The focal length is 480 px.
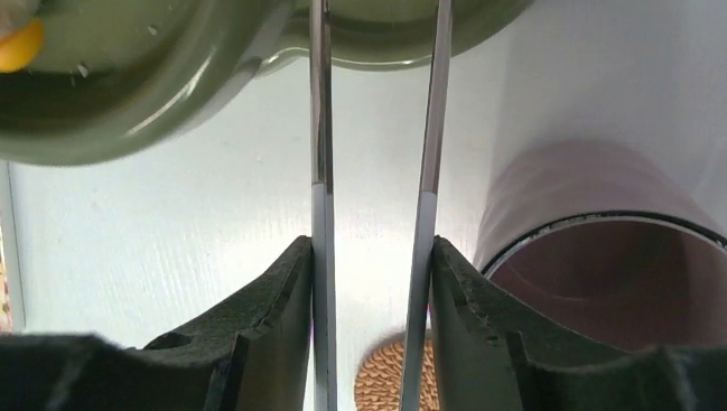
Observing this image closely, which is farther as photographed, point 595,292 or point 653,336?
point 595,292

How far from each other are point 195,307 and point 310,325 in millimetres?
213

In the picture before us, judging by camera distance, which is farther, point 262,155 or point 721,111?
point 262,155

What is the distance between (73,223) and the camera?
0.309 m

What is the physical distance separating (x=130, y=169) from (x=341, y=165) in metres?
0.127

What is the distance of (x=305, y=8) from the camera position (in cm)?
20.7

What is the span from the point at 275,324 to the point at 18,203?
31.1cm

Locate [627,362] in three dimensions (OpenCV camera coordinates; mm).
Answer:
(21, 12, 37)

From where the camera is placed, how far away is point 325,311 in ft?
0.423

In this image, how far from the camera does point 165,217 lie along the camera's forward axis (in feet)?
0.938

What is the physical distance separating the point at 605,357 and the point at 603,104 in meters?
0.163

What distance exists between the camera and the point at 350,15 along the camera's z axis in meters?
0.205

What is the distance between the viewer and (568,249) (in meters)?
0.222

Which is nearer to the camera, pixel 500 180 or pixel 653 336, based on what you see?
pixel 653 336

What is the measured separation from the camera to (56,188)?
300mm

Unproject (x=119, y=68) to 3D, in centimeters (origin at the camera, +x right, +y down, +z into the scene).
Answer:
(-6.1, -3.4, 12.1)

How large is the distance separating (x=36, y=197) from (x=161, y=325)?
112 millimetres

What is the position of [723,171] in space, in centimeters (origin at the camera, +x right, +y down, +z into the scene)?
(15.0, -1.4, 19.5)

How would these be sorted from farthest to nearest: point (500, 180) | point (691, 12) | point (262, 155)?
1. point (262, 155)
2. point (500, 180)
3. point (691, 12)

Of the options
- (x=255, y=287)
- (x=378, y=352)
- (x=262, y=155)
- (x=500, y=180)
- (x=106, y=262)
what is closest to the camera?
(x=255, y=287)

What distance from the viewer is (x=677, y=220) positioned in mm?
128

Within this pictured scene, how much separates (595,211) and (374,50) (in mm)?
117

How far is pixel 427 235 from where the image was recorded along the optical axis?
0.453ft
